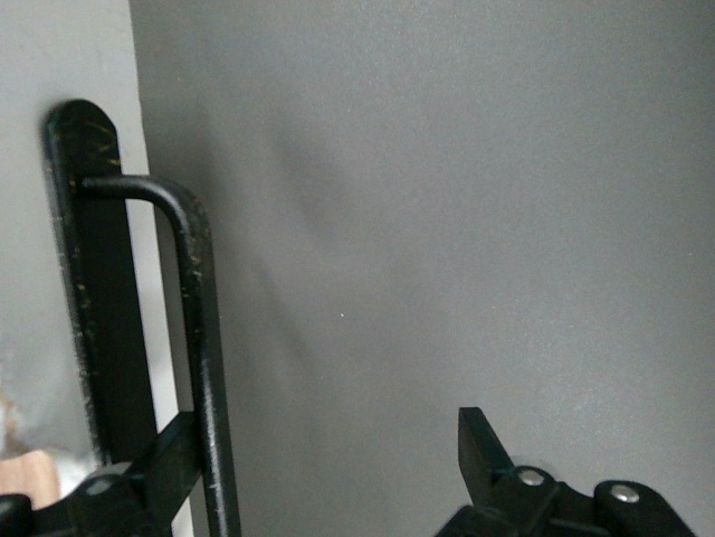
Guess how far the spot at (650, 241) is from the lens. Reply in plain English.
Looks like 27.1 cm.
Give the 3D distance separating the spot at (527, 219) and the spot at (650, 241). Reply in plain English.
I get 7.9 cm.
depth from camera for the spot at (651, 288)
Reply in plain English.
The spot at (651, 288) sits about 27.7 cm away.
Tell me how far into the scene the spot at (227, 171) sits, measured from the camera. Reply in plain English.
Approximately 27.5 cm.
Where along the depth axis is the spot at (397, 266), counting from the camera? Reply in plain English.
Approximately 28.3 cm.
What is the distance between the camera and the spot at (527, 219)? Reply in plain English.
I'd say 27.2 cm.
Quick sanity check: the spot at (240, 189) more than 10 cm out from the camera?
Yes
